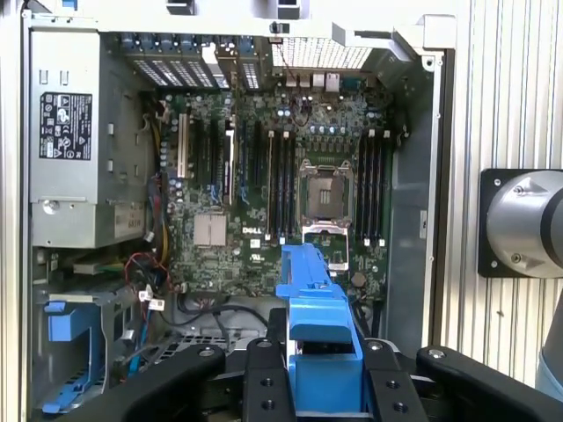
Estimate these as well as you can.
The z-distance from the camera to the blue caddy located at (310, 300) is 124 millimeters.
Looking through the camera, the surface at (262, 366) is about 101 millimeters away.
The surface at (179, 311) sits 507 millimeters from the camera.
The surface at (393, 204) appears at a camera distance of 485 millimeters.
